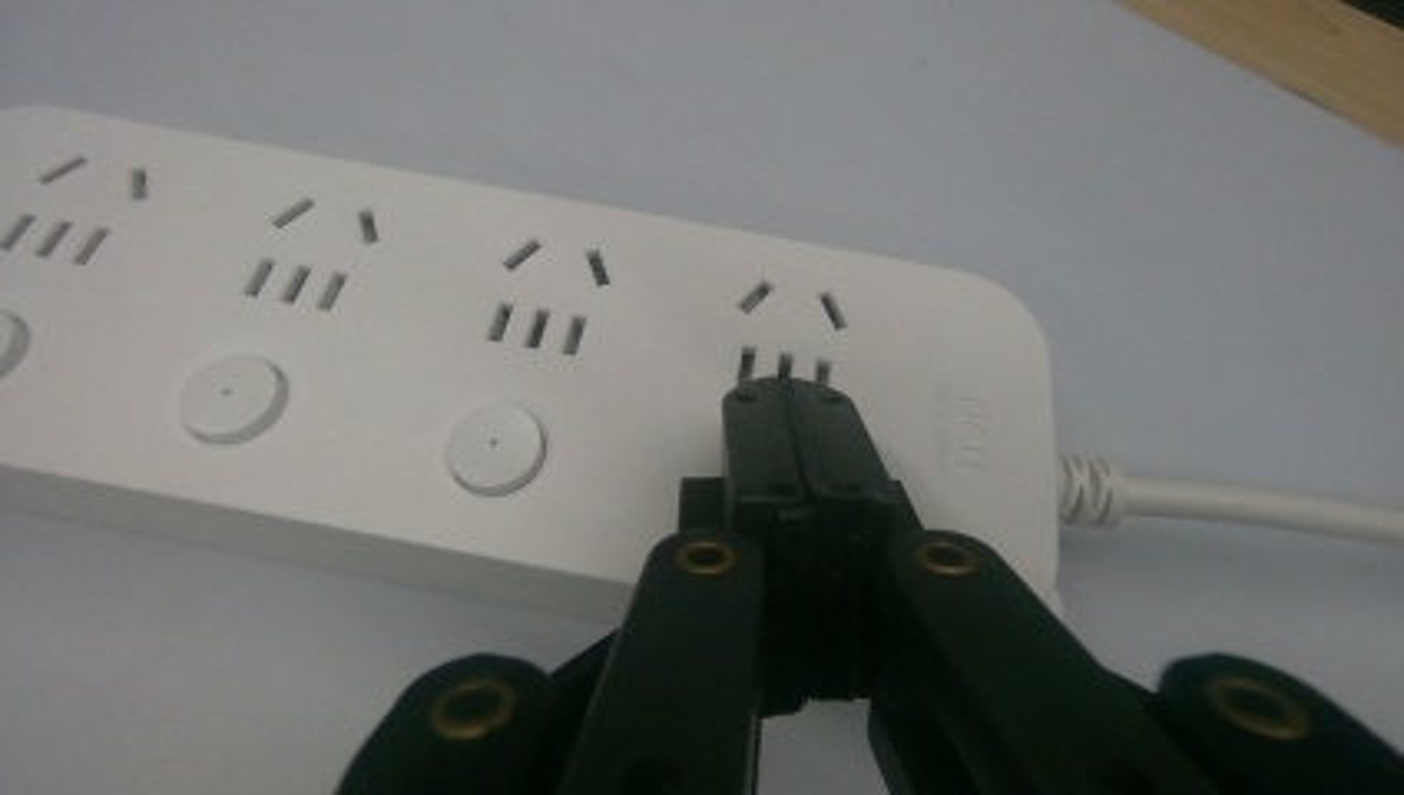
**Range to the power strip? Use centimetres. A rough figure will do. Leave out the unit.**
12

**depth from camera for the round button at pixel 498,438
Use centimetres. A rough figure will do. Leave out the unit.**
11

